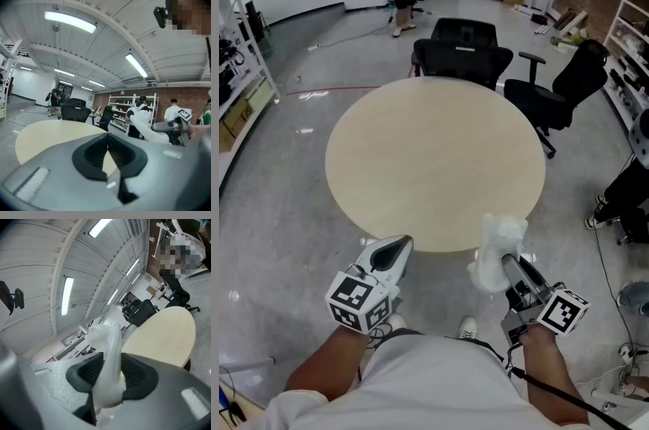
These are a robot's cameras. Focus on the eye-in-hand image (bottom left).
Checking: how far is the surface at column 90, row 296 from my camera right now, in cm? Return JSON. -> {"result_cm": 261.8}
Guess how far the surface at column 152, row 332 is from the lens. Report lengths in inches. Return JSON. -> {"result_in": 21.1}
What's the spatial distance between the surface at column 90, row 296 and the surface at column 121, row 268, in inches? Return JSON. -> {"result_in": 85.8}
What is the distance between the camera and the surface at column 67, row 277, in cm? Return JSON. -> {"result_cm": 99.3}
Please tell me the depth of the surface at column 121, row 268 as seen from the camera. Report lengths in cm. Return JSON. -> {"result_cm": 249.3}
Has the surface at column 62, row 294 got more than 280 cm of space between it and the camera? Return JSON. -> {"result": false}
